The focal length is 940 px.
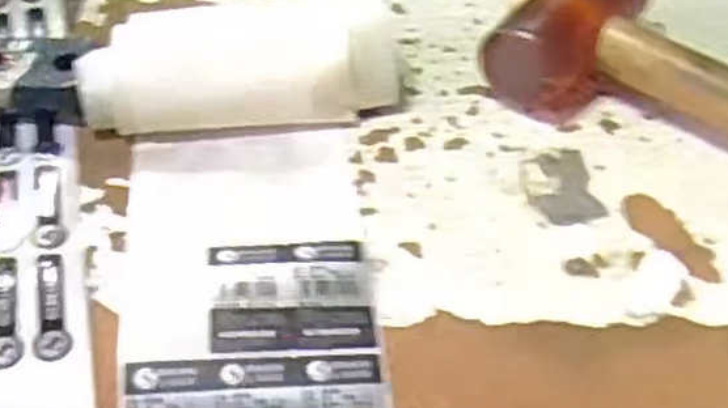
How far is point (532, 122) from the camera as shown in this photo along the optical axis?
468 millimetres

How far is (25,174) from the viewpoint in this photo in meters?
0.431

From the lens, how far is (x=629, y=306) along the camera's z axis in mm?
389

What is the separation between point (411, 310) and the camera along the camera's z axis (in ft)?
1.258

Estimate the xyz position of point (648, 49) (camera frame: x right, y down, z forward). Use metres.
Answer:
(0.131, -0.072, 0.450)

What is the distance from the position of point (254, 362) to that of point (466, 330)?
0.085 m

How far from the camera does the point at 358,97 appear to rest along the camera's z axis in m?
0.451

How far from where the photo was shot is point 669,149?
454mm

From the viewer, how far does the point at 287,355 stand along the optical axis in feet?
1.195

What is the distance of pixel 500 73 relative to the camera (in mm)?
459

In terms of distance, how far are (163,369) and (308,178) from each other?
0.399 feet

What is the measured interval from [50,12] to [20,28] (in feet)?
0.062

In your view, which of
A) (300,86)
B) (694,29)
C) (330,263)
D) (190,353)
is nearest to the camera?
(190,353)

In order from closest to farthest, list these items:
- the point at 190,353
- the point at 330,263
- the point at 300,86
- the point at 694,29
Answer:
the point at 190,353
the point at 330,263
the point at 300,86
the point at 694,29

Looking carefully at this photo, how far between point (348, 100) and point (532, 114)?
93 mm

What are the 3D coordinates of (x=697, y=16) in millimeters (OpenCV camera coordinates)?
(185, -106, 548)

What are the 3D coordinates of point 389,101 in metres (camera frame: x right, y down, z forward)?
(0.012, -0.050, 0.462)

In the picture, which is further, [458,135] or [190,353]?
[458,135]

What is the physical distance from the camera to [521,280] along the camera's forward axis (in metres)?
0.398

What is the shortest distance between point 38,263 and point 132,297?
0.164 ft

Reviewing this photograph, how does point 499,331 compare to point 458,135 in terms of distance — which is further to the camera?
point 458,135

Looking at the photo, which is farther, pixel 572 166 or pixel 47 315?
pixel 572 166

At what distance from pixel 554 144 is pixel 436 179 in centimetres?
6.2
